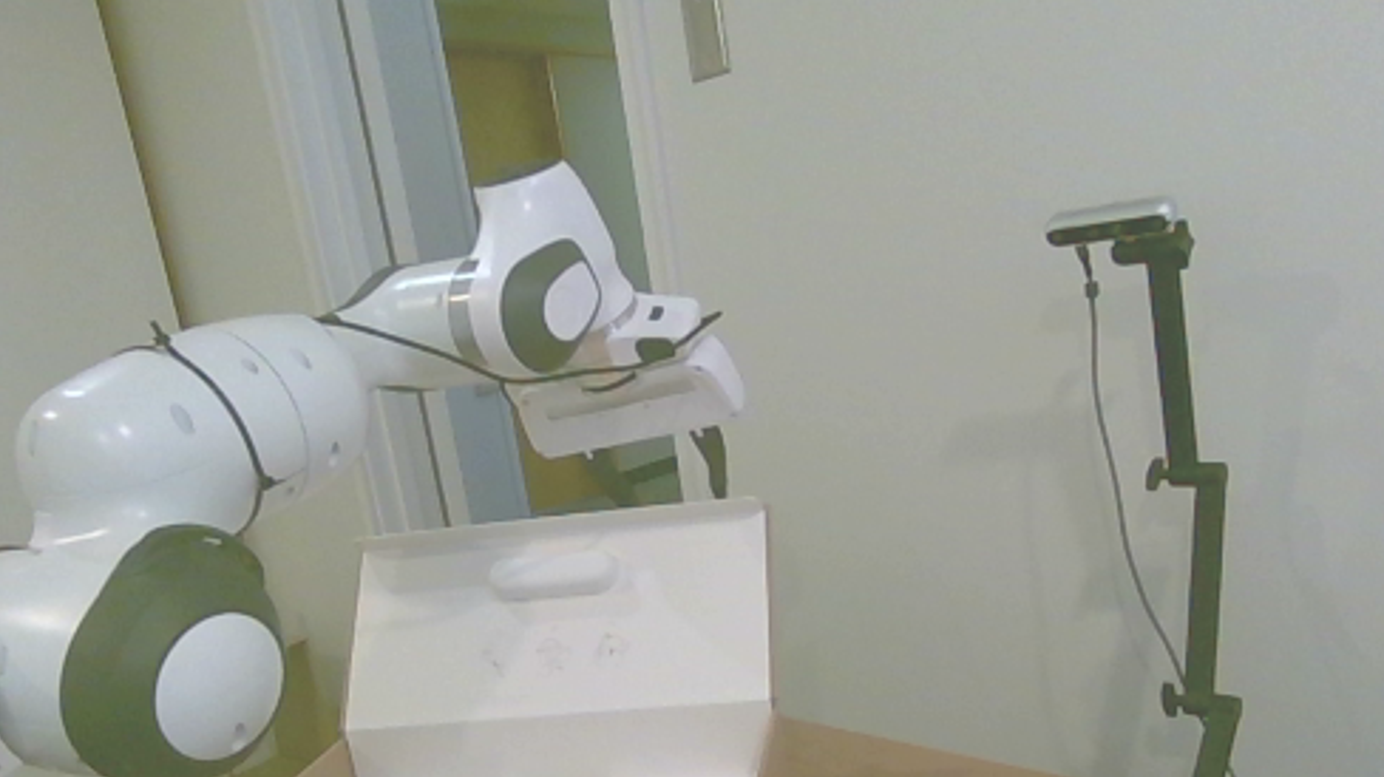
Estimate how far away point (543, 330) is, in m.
0.795
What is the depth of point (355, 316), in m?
0.811
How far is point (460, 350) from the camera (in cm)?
80.8
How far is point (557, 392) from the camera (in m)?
0.962
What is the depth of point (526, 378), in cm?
81.8
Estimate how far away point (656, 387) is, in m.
0.947
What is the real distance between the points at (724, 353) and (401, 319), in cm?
26.1
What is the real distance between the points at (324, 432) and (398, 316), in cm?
23.2
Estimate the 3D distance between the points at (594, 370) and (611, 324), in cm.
4.0
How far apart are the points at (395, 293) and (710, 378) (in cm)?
25.2
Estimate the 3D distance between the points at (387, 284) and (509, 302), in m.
0.123
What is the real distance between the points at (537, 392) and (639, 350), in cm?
11.7
